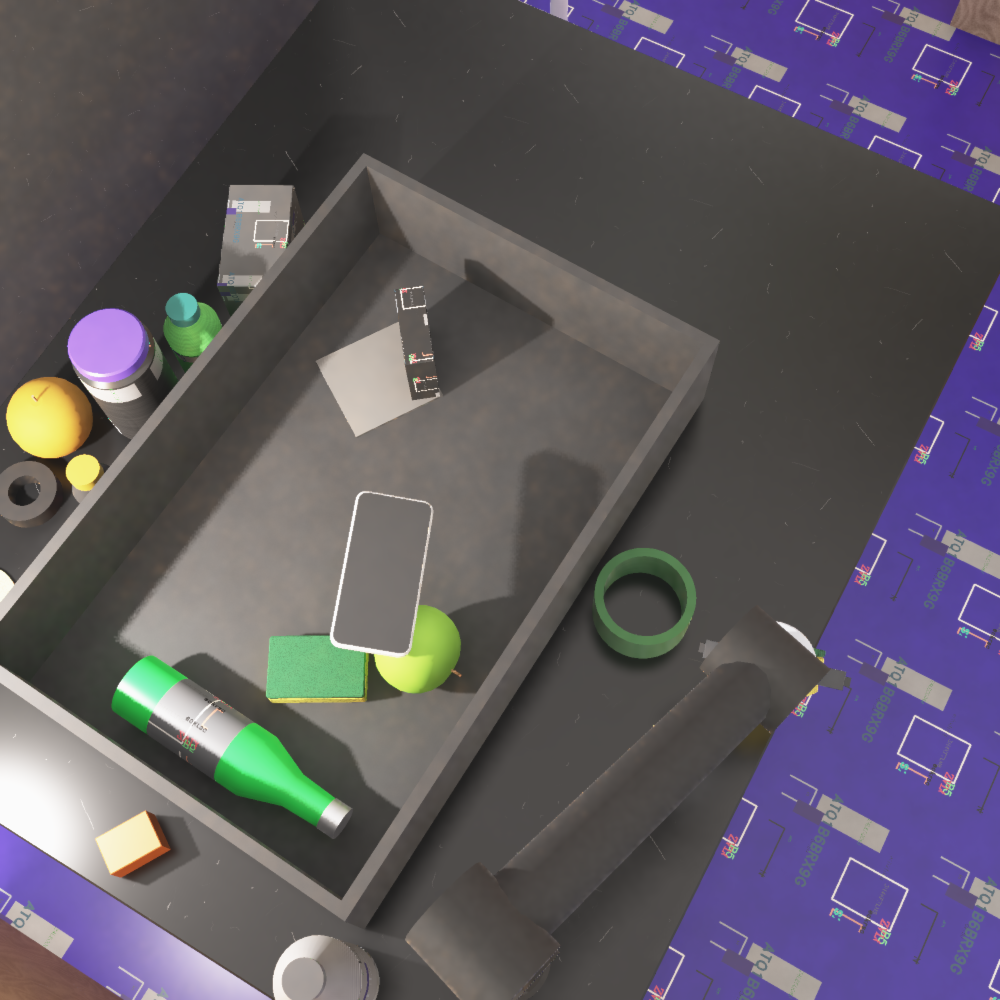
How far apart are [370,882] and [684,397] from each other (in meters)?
0.500

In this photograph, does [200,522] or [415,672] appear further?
[200,522]

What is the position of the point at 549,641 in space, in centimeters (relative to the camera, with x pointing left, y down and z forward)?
(-4.6, 13.3, 117.2)

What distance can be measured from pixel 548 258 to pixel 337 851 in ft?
1.894

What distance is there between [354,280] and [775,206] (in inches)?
18.01

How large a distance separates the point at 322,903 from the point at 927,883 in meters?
1.165

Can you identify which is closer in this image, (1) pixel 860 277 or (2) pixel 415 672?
(2) pixel 415 672

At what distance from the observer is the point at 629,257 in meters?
1.325

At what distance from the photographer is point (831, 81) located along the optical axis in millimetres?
2360

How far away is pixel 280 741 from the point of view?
1.141 meters

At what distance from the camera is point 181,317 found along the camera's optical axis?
1.175 metres

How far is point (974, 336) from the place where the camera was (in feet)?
7.062

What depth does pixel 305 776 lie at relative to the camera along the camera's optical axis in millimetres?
1095

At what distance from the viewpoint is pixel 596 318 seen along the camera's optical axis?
1224 mm

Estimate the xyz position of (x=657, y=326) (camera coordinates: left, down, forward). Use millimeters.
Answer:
(-147, -162, 1170)

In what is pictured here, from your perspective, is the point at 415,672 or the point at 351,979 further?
the point at 415,672

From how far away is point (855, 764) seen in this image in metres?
1.889
